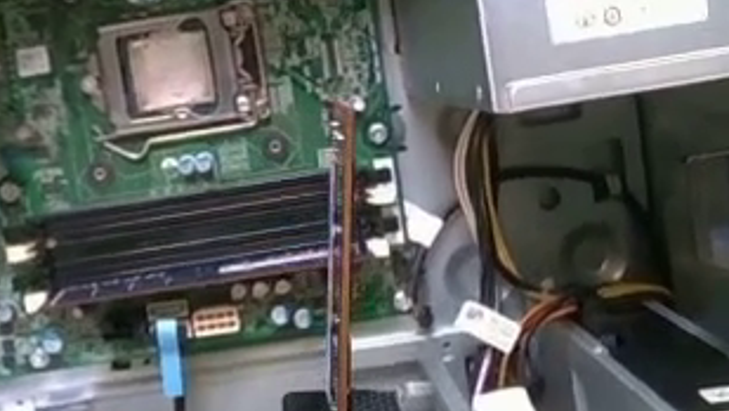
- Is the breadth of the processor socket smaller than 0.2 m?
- yes
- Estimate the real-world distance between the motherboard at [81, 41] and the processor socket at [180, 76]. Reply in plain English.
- Estimated: 0.045 m.
